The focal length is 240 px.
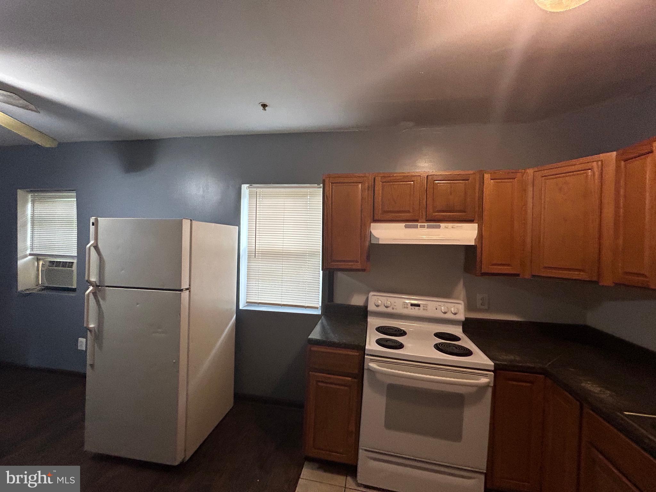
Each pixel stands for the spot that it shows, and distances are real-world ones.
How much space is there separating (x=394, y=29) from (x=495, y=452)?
2269mm

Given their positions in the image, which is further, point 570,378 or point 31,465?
point 31,465

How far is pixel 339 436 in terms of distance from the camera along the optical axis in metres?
1.56

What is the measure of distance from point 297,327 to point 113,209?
89.1 inches

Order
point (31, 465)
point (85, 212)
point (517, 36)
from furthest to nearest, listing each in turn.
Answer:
point (85, 212) > point (31, 465) > point (517, 36)

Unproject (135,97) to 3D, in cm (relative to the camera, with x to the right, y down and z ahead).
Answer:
(-136, -105, 172)

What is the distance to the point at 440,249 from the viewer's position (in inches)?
79.1

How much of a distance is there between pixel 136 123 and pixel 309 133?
59.4 inches

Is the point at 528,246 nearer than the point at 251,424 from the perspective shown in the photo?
Yes

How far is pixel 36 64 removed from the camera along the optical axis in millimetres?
1406

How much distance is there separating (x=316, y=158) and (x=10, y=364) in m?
4.05

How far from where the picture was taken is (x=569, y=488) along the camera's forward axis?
1.17 metres

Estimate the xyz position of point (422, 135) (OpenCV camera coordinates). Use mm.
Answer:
(781, -923, 2029)

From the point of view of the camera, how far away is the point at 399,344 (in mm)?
1539

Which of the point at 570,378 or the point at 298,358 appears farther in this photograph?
the point at 298,358

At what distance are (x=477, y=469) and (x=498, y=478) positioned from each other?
0.16 m

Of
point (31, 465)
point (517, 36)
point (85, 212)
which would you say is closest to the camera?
point (517, 36)

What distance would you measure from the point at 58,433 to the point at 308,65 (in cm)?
313

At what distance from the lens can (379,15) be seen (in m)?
1.03

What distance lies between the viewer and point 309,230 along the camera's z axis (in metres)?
2.29

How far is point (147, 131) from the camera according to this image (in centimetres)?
229

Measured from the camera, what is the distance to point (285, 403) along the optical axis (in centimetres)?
222

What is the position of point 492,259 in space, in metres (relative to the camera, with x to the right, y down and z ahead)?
(1.14, 0.09, 1.69)
